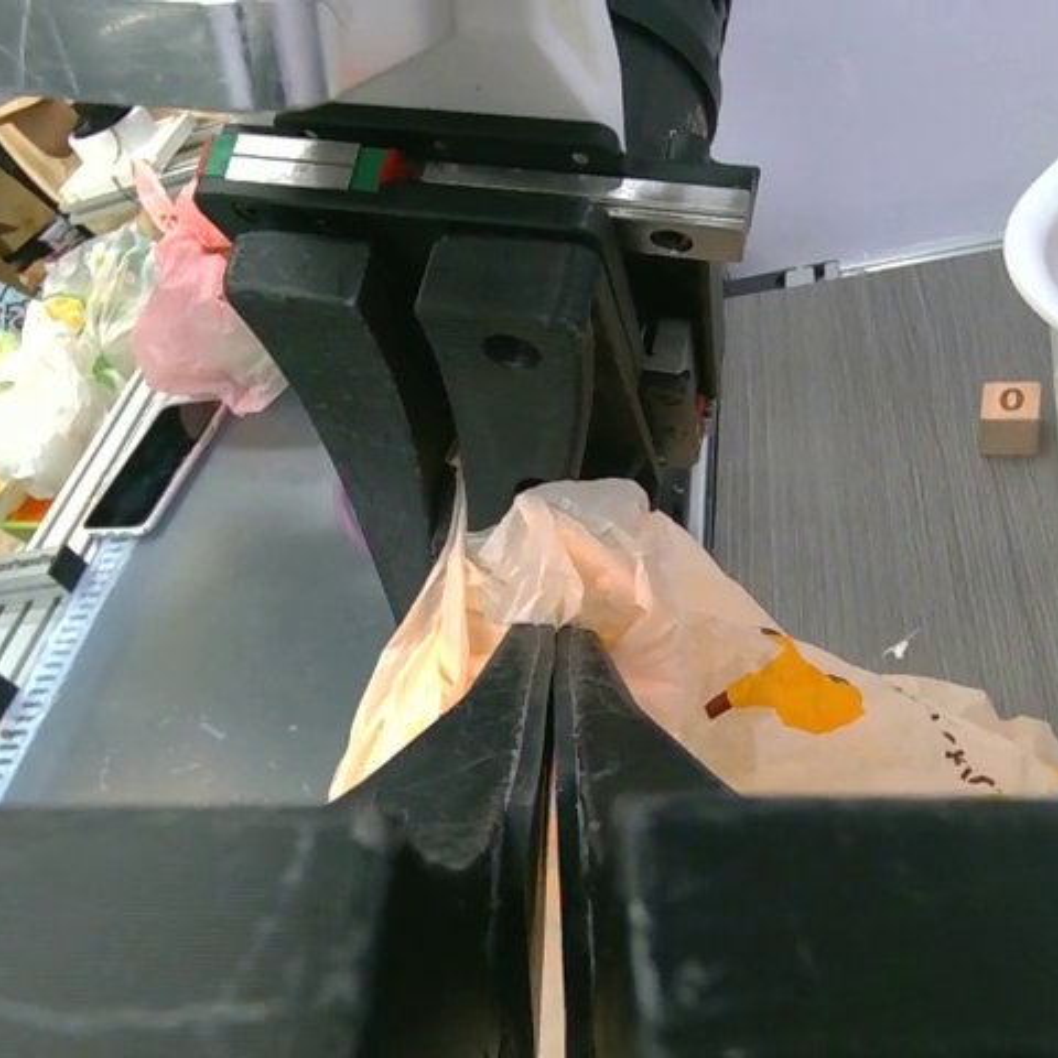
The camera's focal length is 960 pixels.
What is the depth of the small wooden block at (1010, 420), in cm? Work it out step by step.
True size ~ 4.1 cm
Edges: (1010, 382), (1010, 455)
Size in pixels = 455 - 382 = 73 px
Depth = focal length * true size / size in pixels = 960 * 4.1 / 73 = 53.9 cm
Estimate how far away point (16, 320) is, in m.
1.37
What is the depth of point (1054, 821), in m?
0.03
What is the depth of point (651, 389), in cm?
17.1
